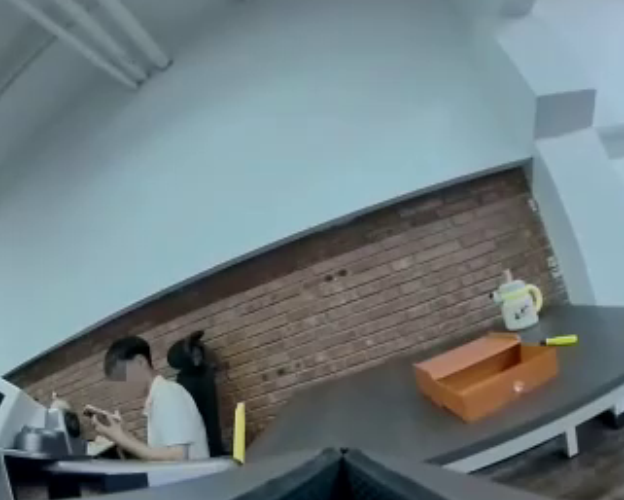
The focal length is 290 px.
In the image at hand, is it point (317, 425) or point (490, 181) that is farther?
point (490, 181)

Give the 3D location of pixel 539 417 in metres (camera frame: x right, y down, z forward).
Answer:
(0.375, 0.261, 0.346)

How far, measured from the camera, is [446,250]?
1.319 metres

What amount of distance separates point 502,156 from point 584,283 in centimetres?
70.9

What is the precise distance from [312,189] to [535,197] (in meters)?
1.120

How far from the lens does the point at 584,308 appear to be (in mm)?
743

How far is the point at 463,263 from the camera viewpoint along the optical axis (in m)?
1.292

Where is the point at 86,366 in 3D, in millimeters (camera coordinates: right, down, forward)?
(-1492, 684, 1581)

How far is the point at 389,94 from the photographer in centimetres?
137.5

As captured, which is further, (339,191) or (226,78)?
(226,78)

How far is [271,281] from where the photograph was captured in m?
1.442

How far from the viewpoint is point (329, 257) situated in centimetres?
141.2

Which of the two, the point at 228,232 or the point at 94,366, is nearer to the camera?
the point at 228,232

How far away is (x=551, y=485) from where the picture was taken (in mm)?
740

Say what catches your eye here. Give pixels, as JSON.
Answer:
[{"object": "box", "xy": [498, 376]}]

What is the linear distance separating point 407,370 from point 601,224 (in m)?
1.172

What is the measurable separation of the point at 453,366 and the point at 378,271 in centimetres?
79.9

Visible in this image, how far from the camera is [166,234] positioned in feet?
4.756
